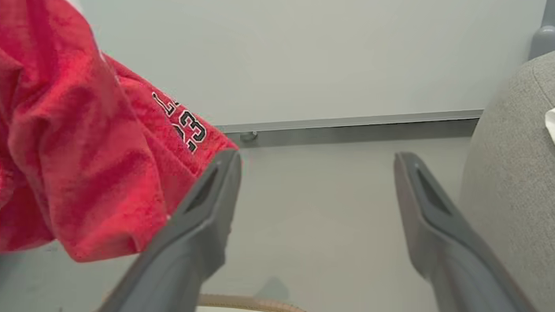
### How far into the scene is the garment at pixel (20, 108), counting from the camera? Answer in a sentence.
The camera sees the garment at pixel (20, 108) at a depth of 6.6 in.

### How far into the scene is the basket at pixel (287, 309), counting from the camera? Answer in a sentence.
The camera sees the basket at pixel (287, 309) at a depth of 15.9 in.

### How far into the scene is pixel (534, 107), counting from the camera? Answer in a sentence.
The camera sees pixel (534, 107) at a depth of 12.5 in.

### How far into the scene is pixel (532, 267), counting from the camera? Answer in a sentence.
The camera sees pixel (532, 267) at a depth of 11.1 in.

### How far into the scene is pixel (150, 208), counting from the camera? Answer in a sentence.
The camera sees pixel (150, 208) at a depth of 8.3 in.

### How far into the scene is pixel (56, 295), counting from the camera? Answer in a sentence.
The camera sees pixel (56, 295) at a depth of 26.2 in.

